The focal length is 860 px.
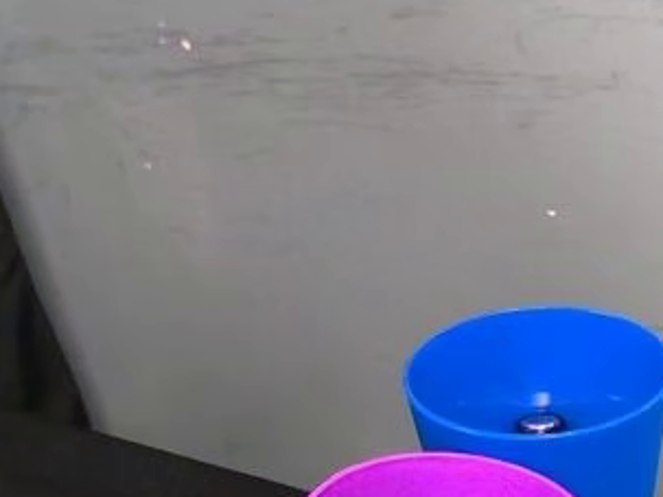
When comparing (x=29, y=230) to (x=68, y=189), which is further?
(x=29, y=230)

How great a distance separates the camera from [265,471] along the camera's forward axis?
0.97 meters

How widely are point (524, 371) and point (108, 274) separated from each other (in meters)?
0.80

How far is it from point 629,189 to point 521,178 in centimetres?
8.1

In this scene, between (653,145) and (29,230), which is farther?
(29,230)

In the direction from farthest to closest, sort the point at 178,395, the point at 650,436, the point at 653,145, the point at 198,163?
the point at 178,395, the point at 198,163, the point at 653,145, the point at 650,436

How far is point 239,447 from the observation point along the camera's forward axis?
3.214 ft

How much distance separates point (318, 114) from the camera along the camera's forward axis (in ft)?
2.37

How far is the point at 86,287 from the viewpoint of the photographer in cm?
99.9

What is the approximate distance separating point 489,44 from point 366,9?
10.2 cm

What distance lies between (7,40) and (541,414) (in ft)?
2.65

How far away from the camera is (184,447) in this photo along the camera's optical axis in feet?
3.39

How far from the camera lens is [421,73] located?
25.80 inches

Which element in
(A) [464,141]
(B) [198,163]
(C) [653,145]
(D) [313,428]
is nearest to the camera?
(C) [653,145]

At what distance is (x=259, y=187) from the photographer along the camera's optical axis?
0.79 metres

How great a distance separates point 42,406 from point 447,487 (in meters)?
0.90

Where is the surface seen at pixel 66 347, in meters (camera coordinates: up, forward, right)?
(-0.122, 1.079, -0.326)

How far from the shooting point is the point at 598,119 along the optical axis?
0.59 m

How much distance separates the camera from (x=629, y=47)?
0.56 m

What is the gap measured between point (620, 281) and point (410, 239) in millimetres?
178

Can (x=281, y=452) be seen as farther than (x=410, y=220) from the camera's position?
Yes

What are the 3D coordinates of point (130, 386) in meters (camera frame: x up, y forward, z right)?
(-0.165, 1.040, -0.239)

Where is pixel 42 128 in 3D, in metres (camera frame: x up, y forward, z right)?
(0.125, 0.920, -0.301)
